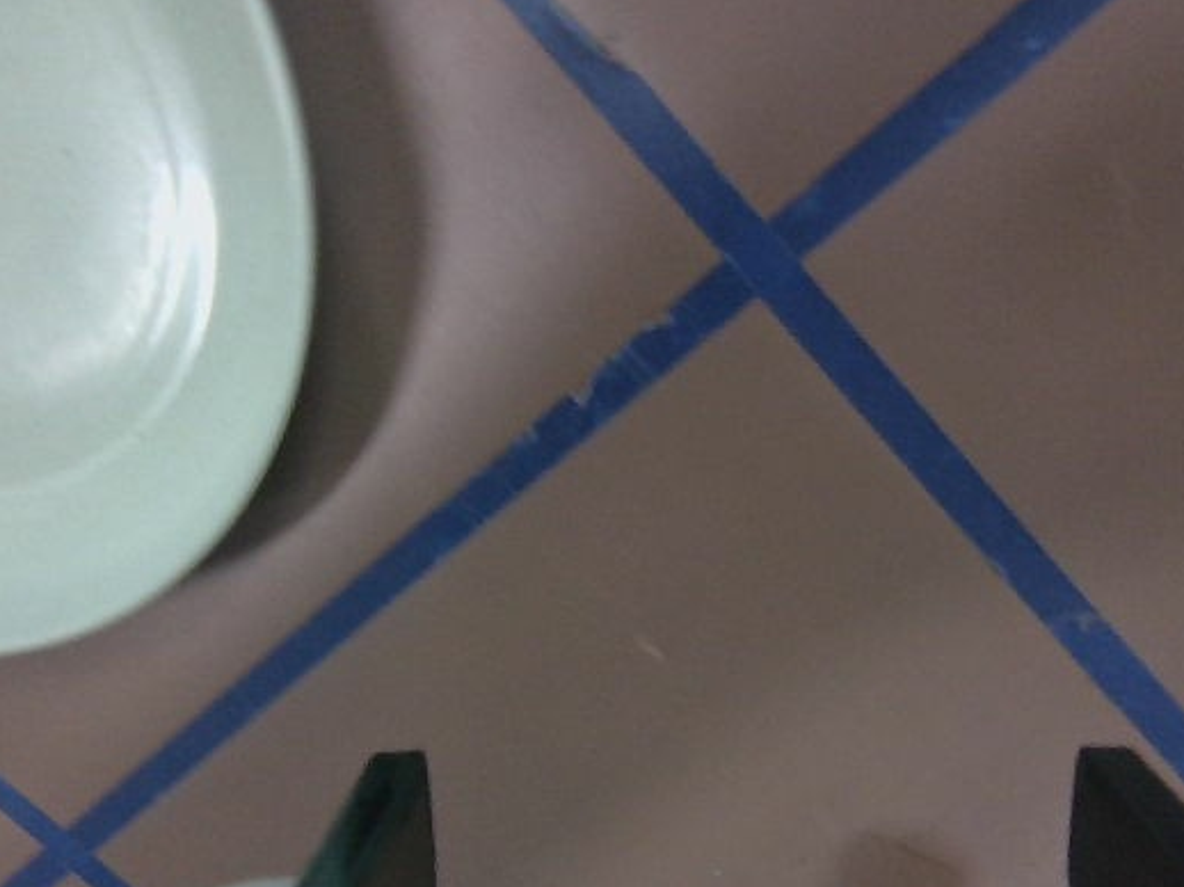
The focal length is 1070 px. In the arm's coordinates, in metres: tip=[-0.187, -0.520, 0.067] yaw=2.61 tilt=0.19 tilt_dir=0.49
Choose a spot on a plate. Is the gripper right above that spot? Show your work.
Plate: pixel (115, 202)
Spot straight below the gripper: (765, 587)
Offset right in the image ≈ -0.125 m
Offset up in the image ≈ 0.080 m
Image right, in the arm's axes = (cos(yaw), sin(yaw)) = (cos(2.61), sin(2.61)) = (-0.862, 0.507)
Image up, in the arm's axes = (-sin(yaw), cos(yaw)) = (-0.507, -0.862)
Move = offset right × image right + offset up × image up = -0.125 × (-0.862, 0.507) + 0.080 × (-0.507, -0.862) = (0.067, -0.132) m
Target = tip + move = (-0.187, -0.520) + (0.067, -0.132) = (-0.120, -0.652) m
Length of the move = √(0.067² + (-0.132)²) = 0.148 m
Lined up (within 0.02 m)? 0.148 ≥ 0.02, so no
